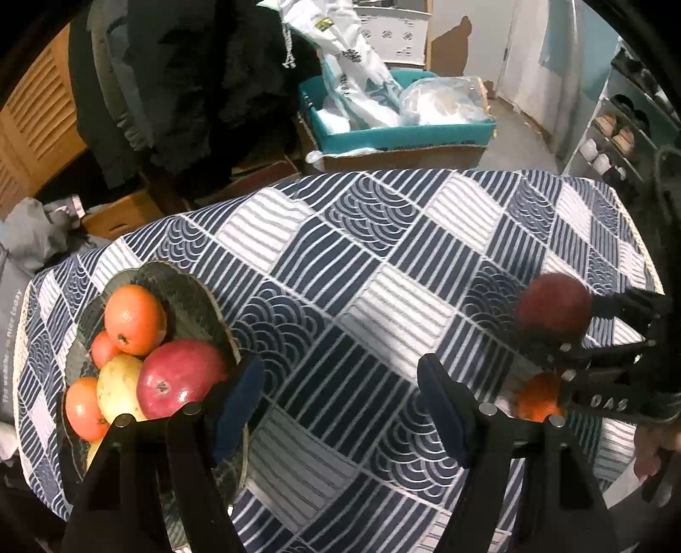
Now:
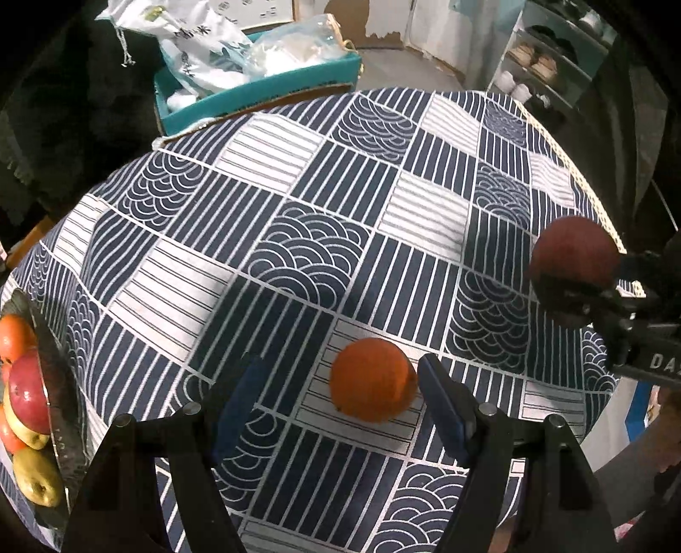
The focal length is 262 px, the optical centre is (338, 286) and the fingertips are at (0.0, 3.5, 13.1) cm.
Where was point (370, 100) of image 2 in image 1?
[528, 182]
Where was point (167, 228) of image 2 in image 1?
[388, 255]
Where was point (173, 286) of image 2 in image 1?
[403, 311]
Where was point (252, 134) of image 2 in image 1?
[455, 192]
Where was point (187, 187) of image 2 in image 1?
[401, 222]
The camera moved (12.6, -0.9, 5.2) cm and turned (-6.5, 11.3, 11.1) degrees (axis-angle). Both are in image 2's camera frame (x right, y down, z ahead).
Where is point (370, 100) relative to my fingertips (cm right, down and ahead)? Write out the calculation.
In image 1: (528, 182)
Lens distortion: too large to triangulate
Estimated depth ≈ 22.0 cm
Right of the camera ≈ 3.3 cm
Down from the camera ≈ -19.4 cm
From the fingertips = (right, down, depth) - fingertips = (3.3, -19.4, 22.0) - (0.0, 3.5, 13.1) = (3.3, -22.9, 8.9) cm
Would the fingertips close on that exact spot? no
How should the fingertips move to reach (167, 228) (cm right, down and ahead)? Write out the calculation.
In image 1: (388, 255)
Lens distortion: too large to triangulate
Estimated depth ≈ 16.9 cm
Right of the camera ≈ -13.4 cm
Down from the camera ≈ -4.6 cm
From the fingertips = (right, down, depth) - fingertips = (-13.4, -4.6, 16.9) - (0.0, 3.5, 13.1) = (-13.4, -8.1, 3.8) cm
Would the fingertips close on that exact spot? no
